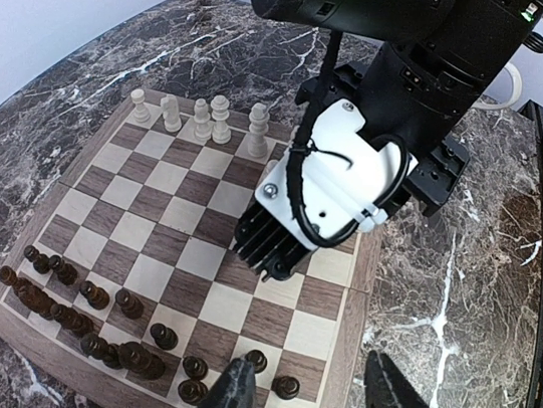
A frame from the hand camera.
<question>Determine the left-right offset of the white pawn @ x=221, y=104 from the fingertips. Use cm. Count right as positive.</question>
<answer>-7.2</answer>
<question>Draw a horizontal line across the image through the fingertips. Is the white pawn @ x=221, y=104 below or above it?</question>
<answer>above</answer>
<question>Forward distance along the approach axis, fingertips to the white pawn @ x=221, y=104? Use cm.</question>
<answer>22.0</answer>
